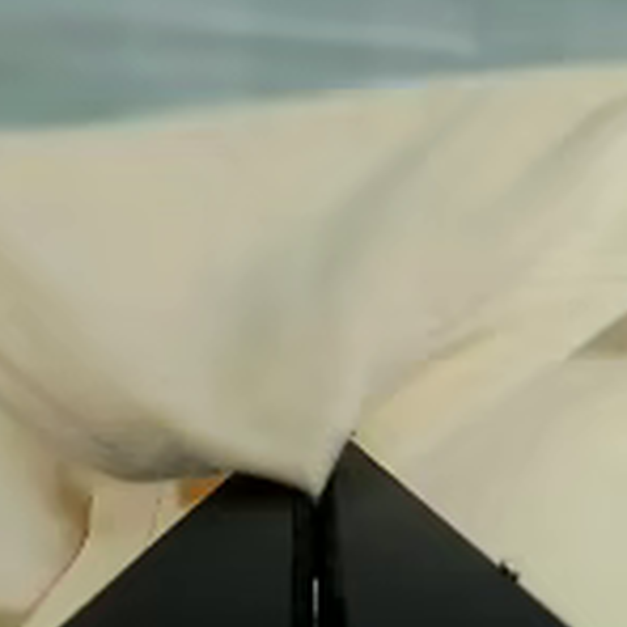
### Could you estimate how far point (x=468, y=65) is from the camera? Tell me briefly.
Roughly 328 millimeters.

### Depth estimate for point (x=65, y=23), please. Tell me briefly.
That's 267 millimeters.

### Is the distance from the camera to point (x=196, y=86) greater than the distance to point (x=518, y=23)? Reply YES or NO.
NO.

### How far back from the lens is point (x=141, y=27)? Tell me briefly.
276 millimeters.

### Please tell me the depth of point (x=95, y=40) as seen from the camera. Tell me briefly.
Approximately 271 millimeters.

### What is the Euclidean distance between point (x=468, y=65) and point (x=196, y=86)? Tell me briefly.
Around 94 millimeters.

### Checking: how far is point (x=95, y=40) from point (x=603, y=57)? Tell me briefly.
Around 180 millimeters, point to point.

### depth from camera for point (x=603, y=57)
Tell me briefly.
About 354 millimeters.

